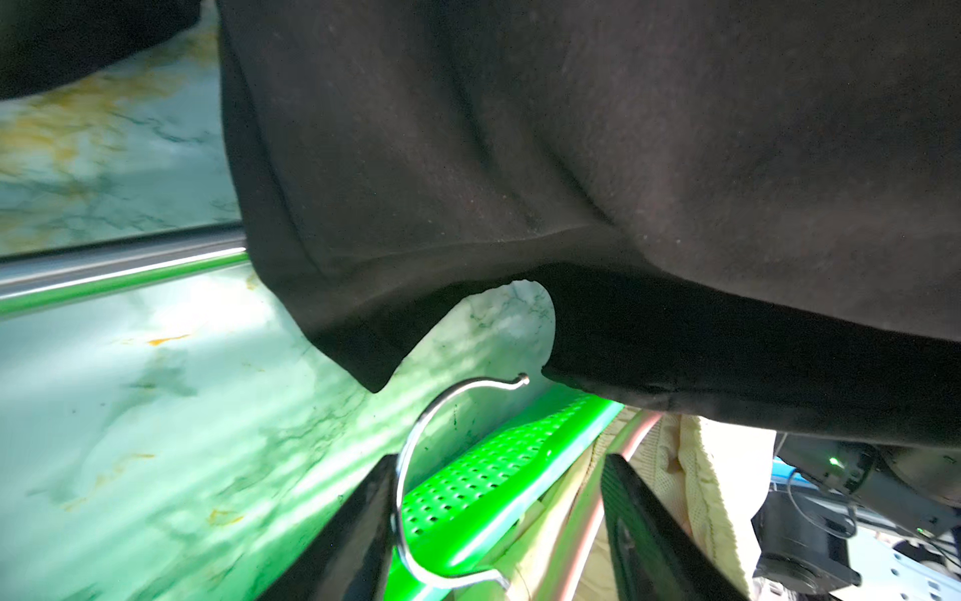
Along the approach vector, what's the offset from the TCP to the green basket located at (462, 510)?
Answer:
1.0 centimetres
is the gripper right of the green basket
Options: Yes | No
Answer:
Yes
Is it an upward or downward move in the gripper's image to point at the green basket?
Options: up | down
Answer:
down
